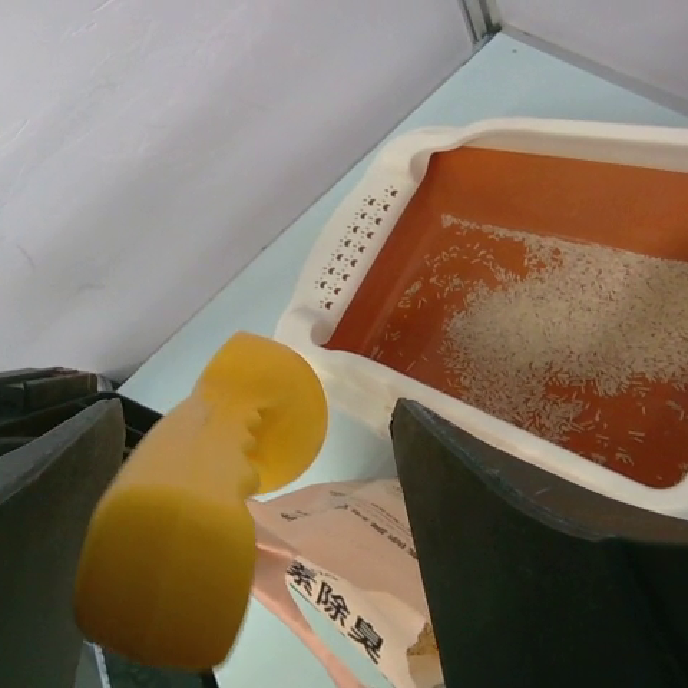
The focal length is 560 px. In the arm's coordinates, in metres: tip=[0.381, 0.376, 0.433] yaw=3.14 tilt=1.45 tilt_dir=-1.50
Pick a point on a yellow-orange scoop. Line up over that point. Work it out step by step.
Yellow-orange scoop: pixel (166, 562)
Spot straight below the gripper: (525, 586)
Error right in the picture ≈ 0.024 m (as if seen from straight overhead; perspective puts the point's pixel left of the landing spot)
Error up in the picture ≈ -0.049 m (as if seen from straight overhead; perspective puts the point's pixel above the landing spot)
Picture right, in the arm's axes = (cos(yaw), sin(yaw)) = (cos(3.14), sin(3.14)) = (-1.000, 0.002)
Picture up, in the arm's axes = (-sin(yaw), cos(yaw)) = (-0.002, -1.000)
Move = error right × picture right + error up × picture up = 0.024 × (-1.000, 0.002) + (-0.049) × (-0.002, -1.000) = (-0.024, 0.049) m
New position = tip + move = (0.381, 0.376) + (-0.024, 0.049) = (0.357, 0.425) m
Length of the move = √((-0.024)² + 0.049²) = 0.055 m
Lined up before the move (within 0.02 m)? 0.055 ≥ 0.02, so no
